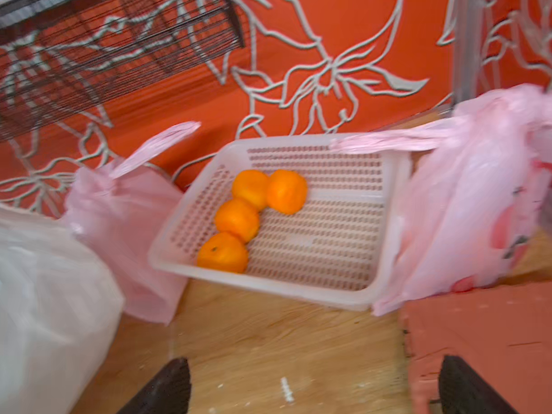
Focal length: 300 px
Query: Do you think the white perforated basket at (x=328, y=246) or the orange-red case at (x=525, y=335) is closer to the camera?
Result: The orange-red case.
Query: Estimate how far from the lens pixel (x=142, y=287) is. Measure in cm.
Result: 48.0 cm.
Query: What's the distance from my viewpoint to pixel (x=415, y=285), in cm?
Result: 30.4 cm.
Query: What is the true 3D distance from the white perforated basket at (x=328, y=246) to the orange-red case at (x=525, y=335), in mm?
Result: 274 mm.
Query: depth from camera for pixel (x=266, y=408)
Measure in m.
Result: 0.369 m.
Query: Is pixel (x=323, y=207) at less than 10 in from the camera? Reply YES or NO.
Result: NO.
